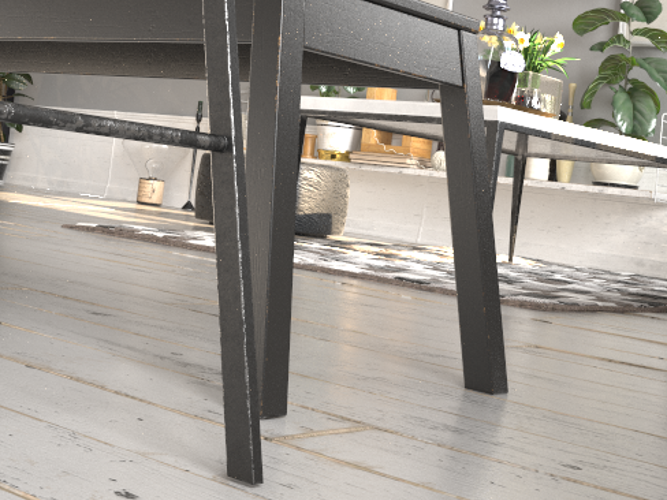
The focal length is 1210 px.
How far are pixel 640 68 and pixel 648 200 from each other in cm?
64

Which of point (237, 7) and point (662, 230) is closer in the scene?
point (237, 7)

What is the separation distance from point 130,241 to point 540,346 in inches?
71.4

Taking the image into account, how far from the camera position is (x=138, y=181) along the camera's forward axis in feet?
26.5

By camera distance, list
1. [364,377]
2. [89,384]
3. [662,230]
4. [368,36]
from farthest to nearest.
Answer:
[662,230], [364,377], [368,36], [89,384]

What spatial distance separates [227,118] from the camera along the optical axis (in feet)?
3.07

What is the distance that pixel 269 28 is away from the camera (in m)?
1.22

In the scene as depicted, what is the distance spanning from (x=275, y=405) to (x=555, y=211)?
5.21 metres

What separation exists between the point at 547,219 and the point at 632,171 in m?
0.63

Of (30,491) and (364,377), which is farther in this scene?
(364,377)

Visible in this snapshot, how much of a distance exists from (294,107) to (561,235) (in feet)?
16.9

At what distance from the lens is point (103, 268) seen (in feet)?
8.52

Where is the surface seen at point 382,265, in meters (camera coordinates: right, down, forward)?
(0.14, 0.04, 3.73)

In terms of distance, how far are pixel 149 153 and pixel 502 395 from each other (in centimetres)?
612

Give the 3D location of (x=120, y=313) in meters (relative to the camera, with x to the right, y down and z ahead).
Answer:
(-0.32, 0.10, 1.84)

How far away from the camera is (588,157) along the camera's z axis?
15.2ft

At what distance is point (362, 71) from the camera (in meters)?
1.62

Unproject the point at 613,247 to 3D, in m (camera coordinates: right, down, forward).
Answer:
(1.34, -0.02, 6.07)

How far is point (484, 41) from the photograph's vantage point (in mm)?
3500

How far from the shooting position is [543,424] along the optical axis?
1.36 meters

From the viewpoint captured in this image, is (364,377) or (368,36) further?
(364,377)

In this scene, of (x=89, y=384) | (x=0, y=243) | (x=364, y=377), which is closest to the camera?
(x=89, y=384)

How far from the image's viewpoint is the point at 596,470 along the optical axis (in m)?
1.15
